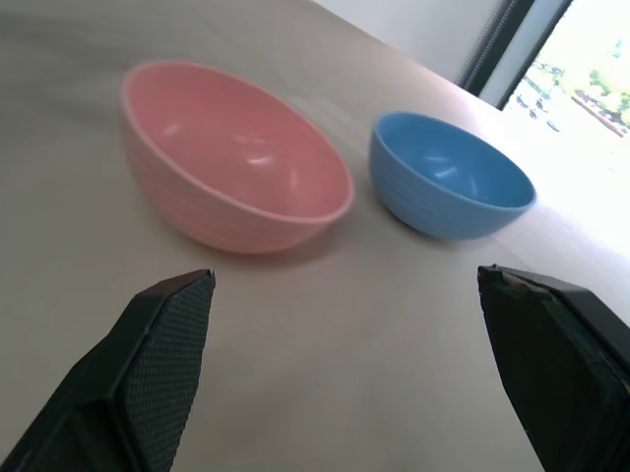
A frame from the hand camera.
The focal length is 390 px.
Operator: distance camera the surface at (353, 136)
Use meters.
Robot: 0.379 m.
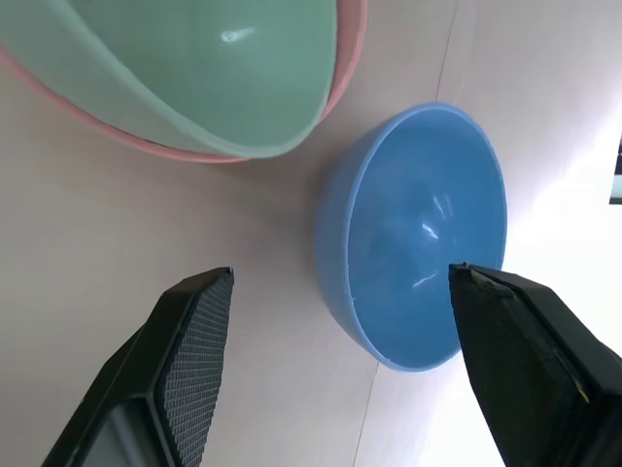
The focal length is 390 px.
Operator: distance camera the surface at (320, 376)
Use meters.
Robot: 0.226 m.
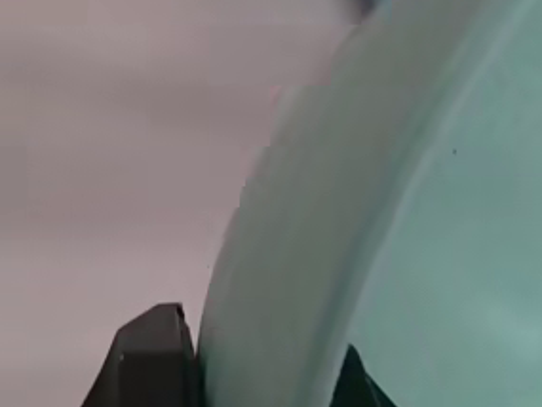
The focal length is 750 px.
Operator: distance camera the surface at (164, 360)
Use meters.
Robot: 0.072 m.
